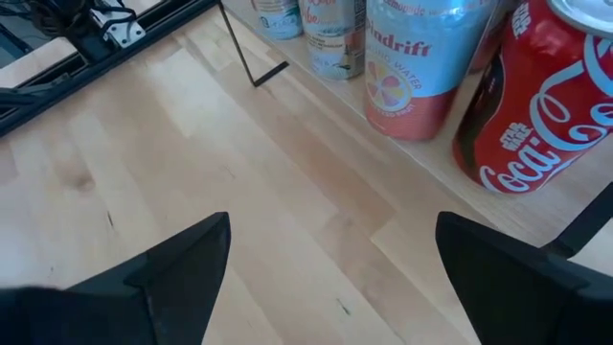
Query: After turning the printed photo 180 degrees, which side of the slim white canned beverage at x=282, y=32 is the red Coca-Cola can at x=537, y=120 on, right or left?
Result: left
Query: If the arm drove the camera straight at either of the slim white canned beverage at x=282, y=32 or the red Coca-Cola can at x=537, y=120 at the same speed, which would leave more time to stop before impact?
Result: the slim white canned beverage
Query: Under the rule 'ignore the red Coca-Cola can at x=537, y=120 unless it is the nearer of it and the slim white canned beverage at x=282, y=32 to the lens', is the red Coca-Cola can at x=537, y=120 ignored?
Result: no
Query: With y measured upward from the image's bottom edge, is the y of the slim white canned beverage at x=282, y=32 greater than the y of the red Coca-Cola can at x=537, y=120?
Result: yes
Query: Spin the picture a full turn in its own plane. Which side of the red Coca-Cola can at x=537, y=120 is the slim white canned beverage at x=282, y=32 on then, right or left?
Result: left
